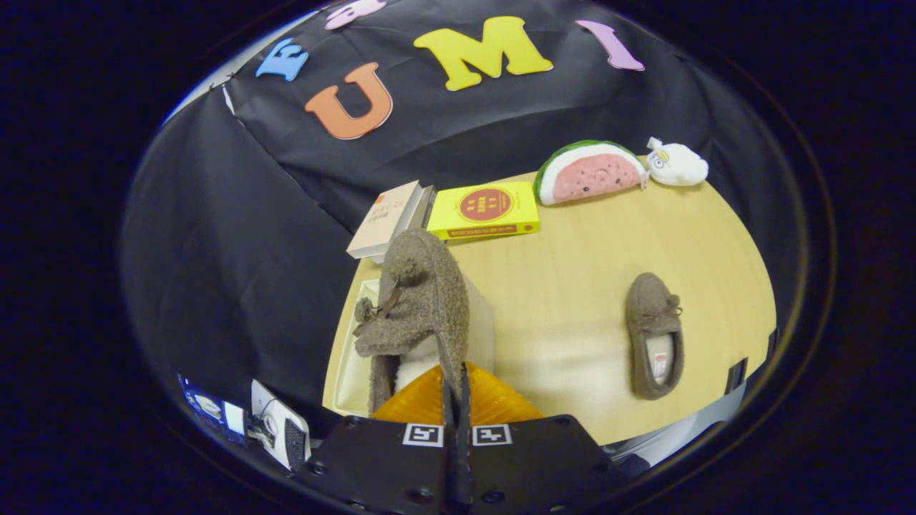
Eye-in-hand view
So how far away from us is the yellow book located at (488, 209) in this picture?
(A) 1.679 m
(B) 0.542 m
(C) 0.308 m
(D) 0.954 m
B
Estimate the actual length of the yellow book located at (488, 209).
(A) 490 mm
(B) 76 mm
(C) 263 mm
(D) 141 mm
C
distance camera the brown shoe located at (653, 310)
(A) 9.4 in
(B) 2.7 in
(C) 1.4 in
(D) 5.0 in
A
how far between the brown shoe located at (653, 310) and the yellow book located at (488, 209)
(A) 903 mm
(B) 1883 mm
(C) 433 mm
C
